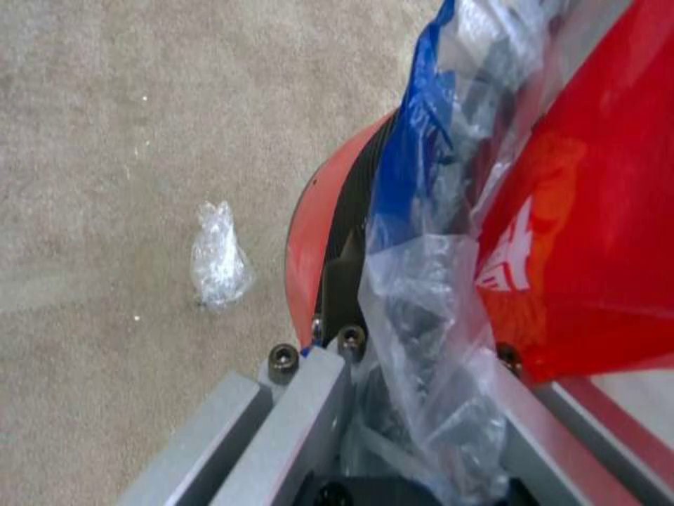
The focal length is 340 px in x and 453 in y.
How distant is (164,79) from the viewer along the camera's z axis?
541mm

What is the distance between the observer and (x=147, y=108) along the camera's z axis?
51.7 centimetres

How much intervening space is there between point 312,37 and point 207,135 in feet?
0.959

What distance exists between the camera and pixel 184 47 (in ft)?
1.875

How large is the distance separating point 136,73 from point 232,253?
0.913 feet

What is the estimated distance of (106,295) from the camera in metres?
0.428

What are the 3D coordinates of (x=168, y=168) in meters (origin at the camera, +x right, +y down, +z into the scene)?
(-0.247, -0.093, 0.504)

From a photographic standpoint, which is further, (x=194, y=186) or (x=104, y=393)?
(x=194, y=186)

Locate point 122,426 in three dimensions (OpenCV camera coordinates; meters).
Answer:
(-0.250, 0.152, 0.398)

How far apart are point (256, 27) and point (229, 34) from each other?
56mm

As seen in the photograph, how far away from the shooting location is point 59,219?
0.431 metres

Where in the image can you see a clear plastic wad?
[218,256]

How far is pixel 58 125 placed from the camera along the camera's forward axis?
1.510ft

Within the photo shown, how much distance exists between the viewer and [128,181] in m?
0.476

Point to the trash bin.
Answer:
(316,232)

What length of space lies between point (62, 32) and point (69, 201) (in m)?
0.203

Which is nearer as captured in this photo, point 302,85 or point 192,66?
point 192,66

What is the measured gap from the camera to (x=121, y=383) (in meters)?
0.408
